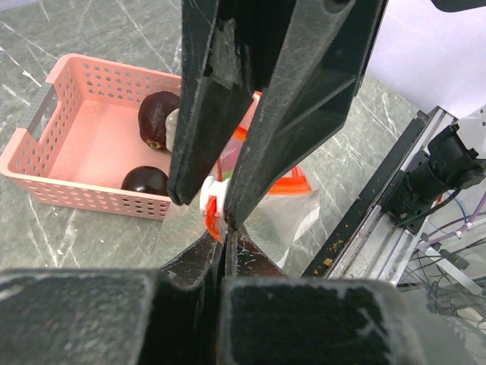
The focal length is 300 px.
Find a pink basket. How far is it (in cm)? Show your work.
Position in the image: (76, 114)
Opposite edges: (81, 209), (102, 59)
Apparent size = √((102 - 81)² + (209 - 59)²) = 151 px
Actual size ≈ 21.6 cm
Depth = focal length · actual size / apparent size = 300 · 21.6 / 151 = 42.9 cm
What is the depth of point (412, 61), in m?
0.698
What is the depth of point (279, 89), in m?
0.092
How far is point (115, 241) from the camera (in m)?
0.383
